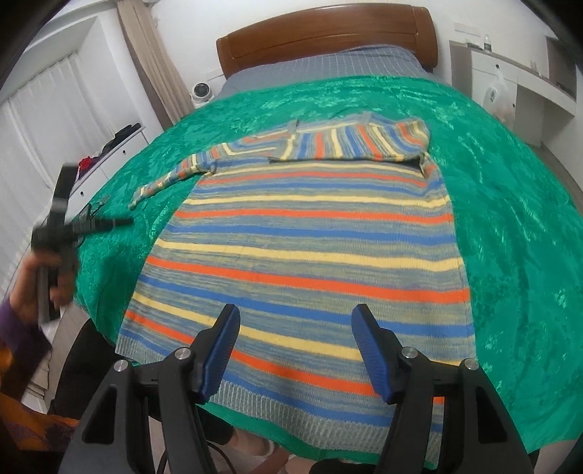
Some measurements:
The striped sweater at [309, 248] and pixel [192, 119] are 117.5 cm apart.
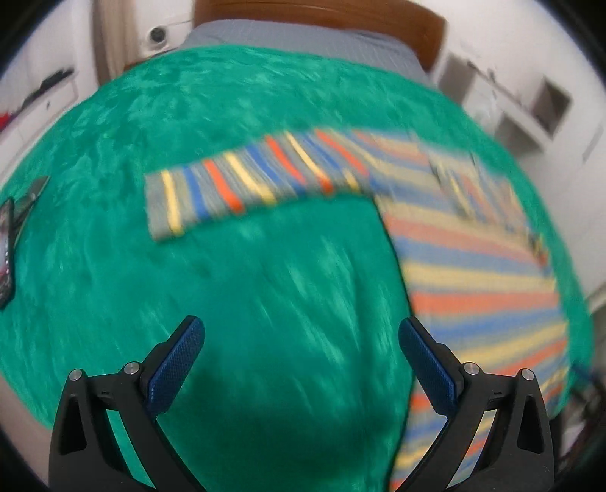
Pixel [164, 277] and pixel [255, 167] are 14.7 cm apart.
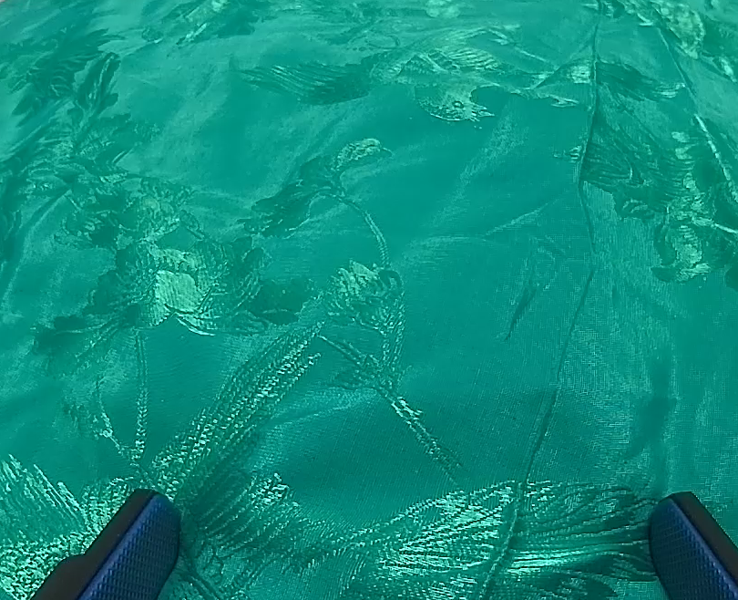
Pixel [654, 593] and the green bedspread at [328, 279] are 9.2 cm apart.
